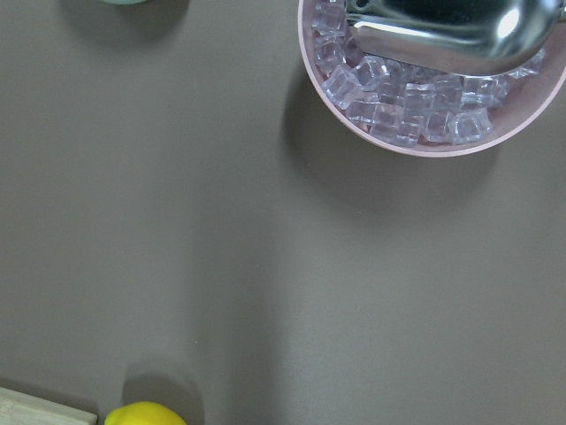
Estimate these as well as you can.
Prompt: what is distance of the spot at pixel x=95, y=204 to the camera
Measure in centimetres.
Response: 40.3 cm

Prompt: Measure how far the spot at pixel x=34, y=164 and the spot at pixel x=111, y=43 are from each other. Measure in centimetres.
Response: 14.2 cm

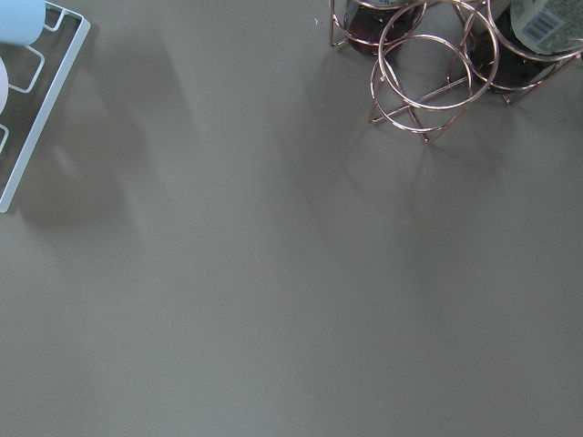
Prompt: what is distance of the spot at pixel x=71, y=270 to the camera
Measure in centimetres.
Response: 44.2 cm

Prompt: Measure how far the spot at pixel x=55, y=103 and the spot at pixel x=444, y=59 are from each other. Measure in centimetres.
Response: 41.3 cm

